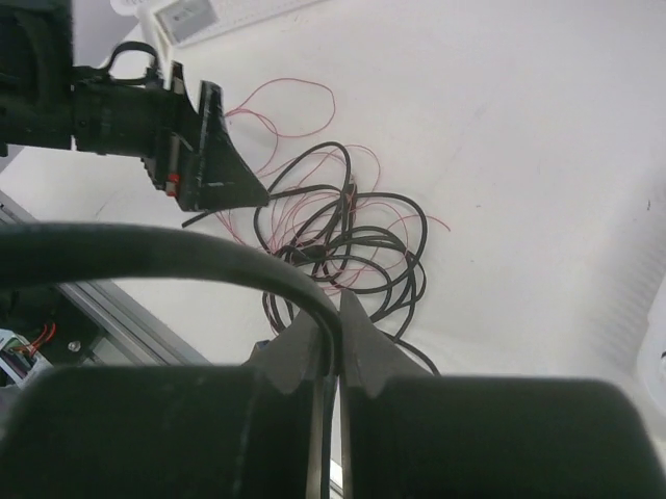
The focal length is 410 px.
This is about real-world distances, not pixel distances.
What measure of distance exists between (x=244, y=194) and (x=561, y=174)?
1.204ft

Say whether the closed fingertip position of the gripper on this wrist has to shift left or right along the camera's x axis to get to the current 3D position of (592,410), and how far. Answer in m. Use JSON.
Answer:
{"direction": "right", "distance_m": 0.022}

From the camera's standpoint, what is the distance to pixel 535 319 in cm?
42.3

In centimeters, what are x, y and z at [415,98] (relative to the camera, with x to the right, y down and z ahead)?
(10.9, -21.1, 54.4)

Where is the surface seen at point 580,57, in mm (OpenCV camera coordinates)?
(320, -257, 523)

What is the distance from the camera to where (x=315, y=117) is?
56.0 cm

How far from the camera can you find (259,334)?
0.470m

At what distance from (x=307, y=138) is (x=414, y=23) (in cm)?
24.2

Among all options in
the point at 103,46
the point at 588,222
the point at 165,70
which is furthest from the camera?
the point at 103,46

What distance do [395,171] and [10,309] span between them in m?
0.478

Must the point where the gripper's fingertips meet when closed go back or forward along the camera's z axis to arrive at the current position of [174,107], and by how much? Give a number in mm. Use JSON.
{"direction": "forward", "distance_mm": 156}

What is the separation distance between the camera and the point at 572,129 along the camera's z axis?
0.490 meters

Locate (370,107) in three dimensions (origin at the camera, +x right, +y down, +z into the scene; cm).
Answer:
(5.0, -20.0, 55.0)

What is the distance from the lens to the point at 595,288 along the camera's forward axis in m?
0.423

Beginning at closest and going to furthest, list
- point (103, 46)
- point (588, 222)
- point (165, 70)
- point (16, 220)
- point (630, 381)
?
point (165, 70), point (630, 381), point (588, 222), point (16, 220), point (103, 46)

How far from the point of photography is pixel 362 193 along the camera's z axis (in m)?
0.503

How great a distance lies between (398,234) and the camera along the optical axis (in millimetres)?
481

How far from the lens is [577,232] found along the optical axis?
17.58 inches

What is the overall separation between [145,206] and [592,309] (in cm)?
56.2

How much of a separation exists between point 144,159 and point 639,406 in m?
0.504

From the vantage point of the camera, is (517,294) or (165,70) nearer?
(165,70)

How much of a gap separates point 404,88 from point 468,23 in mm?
143

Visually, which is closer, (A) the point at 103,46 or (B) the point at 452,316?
(B) the point at 452,316

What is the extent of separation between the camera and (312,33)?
616 millimetres

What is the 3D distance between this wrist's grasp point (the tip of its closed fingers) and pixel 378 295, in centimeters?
31.6

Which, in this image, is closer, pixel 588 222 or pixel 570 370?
pixel 570 370

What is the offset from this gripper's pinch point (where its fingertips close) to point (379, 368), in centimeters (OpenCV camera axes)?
(1.0, 0.4, -7.1)
